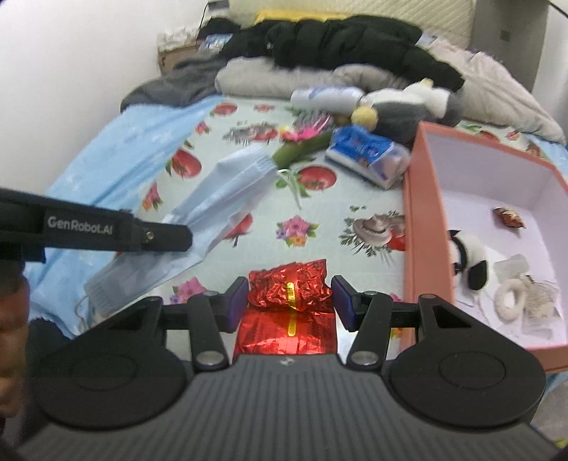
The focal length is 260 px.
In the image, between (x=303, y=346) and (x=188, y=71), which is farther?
(x=188, y=71)

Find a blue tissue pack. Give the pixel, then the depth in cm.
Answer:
(369,156), 41.0 cm

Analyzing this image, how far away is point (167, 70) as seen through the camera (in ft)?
5.071

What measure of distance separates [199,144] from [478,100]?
30.99 inches

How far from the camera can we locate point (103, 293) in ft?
0.479

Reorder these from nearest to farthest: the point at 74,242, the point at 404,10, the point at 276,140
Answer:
the point at 74,242 < the point at 276,140 < the point at 404,10

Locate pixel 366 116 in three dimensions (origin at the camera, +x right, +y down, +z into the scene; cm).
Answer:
(14.0, -18.4, 43.3)

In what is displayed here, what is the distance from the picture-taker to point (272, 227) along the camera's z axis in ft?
1.269

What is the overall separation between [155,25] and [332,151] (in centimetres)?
181.5

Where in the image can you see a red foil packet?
(289, 305)

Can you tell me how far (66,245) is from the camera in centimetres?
7.5

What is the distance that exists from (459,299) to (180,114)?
0.780m

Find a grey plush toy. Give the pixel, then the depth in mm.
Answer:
[408, 106], 438 mm

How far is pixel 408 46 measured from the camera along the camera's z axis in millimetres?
553

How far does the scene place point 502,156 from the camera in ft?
1.101

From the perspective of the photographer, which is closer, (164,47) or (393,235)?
(393,235)

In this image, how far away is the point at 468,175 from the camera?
1.264ft

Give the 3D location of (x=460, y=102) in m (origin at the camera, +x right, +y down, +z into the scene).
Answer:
(0.401, -0.274, 0.476)

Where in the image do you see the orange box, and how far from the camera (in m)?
[411, 220], 0.338 m

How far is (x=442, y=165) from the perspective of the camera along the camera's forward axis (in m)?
0.392

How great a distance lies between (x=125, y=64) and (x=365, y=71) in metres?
1.506

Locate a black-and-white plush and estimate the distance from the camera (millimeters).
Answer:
(468, 259), 270 millimeters
